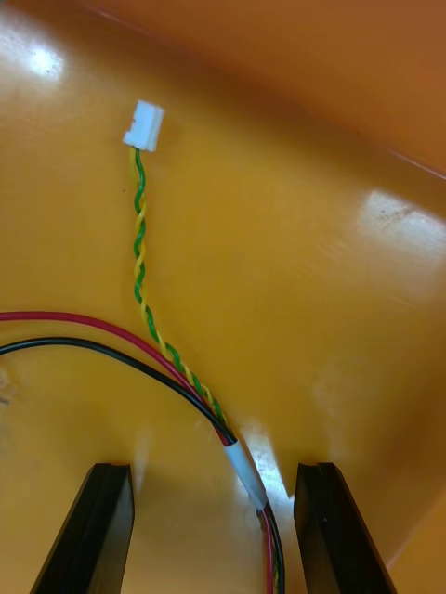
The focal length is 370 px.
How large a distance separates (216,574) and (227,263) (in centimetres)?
10.2

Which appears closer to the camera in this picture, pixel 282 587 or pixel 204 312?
pixel 204 312

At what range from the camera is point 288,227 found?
0.082 meters

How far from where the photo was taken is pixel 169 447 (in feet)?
0.327

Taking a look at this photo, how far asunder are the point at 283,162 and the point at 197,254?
2.7 centimetres

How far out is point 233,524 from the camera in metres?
0.109

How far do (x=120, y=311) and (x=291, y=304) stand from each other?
4.1 cm

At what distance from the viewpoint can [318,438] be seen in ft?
0.330

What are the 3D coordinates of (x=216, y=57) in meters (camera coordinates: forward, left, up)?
(0.070, 0.000, 0.046)

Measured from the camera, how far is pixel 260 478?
10.4cm

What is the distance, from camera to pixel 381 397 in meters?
0.097

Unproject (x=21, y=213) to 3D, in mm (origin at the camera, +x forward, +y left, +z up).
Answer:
(79, 42, 18)

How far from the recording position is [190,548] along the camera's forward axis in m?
0.112

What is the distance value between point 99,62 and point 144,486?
105mm

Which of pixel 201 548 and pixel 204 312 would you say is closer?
pixel 204 312

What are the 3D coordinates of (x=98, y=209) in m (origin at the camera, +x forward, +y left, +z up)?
(0.080, 0.025, 0.019)

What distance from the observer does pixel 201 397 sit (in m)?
0.094

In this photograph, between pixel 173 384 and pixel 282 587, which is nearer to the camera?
pixel 173 384

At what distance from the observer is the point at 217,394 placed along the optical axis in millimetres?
95

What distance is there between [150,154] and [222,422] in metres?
0.068
